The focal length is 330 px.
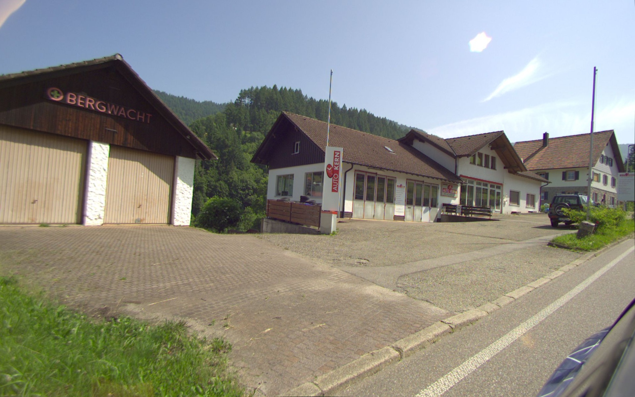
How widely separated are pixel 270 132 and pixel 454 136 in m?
19.2

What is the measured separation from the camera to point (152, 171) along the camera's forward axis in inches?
525

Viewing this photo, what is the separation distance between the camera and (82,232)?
9.67 m

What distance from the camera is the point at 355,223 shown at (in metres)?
17.3

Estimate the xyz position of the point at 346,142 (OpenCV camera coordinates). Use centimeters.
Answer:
(241, -369, 2399)

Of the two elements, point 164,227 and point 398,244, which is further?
point 164,227

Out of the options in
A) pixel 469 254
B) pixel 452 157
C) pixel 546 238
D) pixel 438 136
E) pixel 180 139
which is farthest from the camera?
pixel 438 136

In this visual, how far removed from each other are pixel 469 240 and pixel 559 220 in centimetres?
1087

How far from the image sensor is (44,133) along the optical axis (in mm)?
10475

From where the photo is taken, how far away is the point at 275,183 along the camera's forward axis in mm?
28325

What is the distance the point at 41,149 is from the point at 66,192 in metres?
1.48

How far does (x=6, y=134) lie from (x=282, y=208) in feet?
34.3

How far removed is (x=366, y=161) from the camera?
21540mm

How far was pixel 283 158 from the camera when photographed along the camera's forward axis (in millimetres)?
27393

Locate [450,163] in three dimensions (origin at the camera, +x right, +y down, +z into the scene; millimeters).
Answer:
(12716, -2758, 30404)

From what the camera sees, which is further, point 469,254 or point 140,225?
point 140,225

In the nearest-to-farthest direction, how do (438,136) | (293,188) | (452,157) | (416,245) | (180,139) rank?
1. (416,245)
2. (180,139)
3. (293,188)
4. (452,157)
5. (438,136)

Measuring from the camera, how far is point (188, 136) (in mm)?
13719

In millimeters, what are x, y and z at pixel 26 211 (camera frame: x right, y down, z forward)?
(-8874, 488, 10177)

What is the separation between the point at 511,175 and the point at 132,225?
113 ft

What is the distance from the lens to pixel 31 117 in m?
10.0

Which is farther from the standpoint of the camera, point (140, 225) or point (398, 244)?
point (140, 225)

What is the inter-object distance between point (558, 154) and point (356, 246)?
54.5 metres
